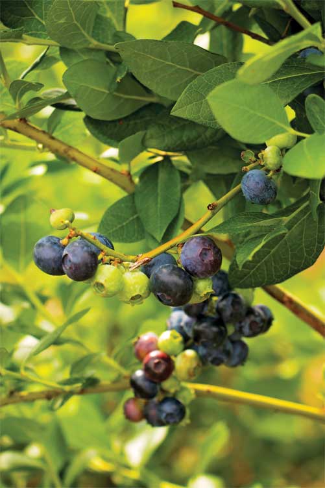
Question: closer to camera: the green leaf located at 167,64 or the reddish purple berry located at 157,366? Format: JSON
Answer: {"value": "green leaf"}

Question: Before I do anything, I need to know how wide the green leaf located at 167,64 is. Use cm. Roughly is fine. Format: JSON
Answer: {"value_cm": 2}

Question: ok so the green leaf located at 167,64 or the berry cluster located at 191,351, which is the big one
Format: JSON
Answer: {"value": "berry cluster"}

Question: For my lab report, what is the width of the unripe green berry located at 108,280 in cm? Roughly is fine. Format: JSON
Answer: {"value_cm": 1}

